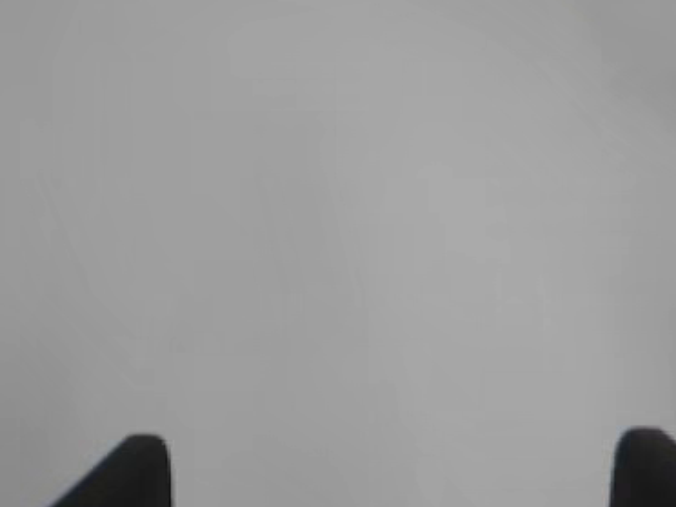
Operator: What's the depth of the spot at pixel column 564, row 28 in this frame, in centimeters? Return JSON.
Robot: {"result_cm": 56.2}
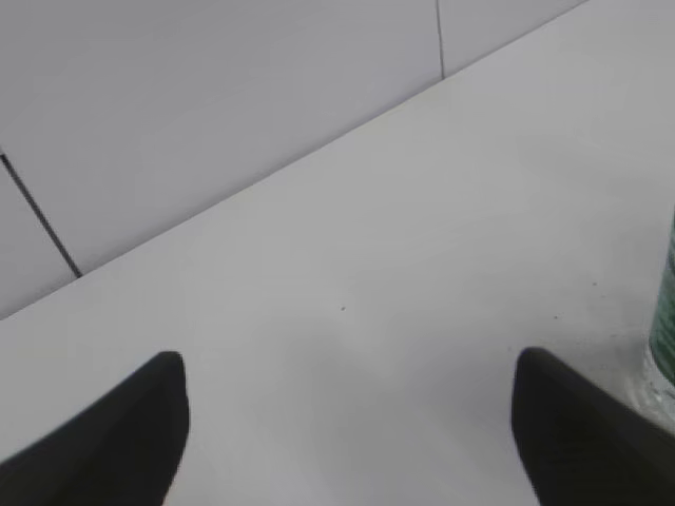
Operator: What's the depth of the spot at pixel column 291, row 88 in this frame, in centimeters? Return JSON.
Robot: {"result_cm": 43.2}
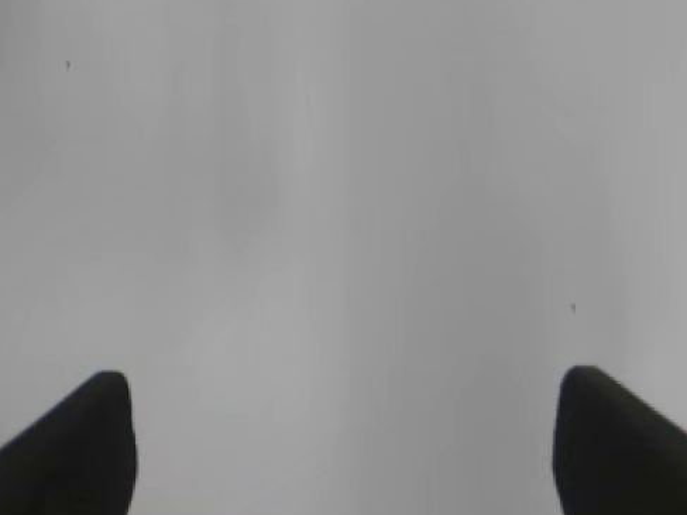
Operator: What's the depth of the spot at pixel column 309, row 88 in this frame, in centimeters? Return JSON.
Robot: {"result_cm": 25.0}
